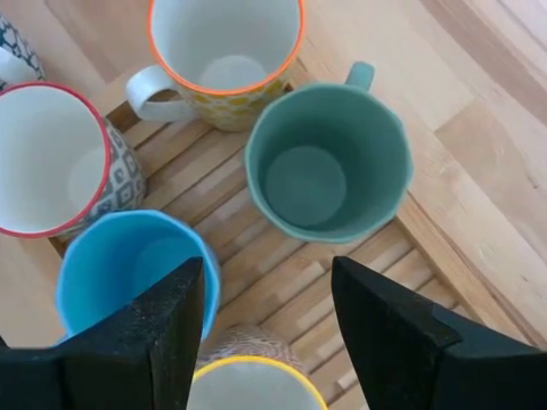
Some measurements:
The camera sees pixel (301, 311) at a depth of 29.4 cm.
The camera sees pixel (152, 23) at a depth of 19.5 cm.
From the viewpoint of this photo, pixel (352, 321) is 9.4 cm away.
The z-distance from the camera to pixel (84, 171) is 28.4 cm.
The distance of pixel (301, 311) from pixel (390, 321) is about 22.6 cm.
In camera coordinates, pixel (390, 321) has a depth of 7.7 cm.
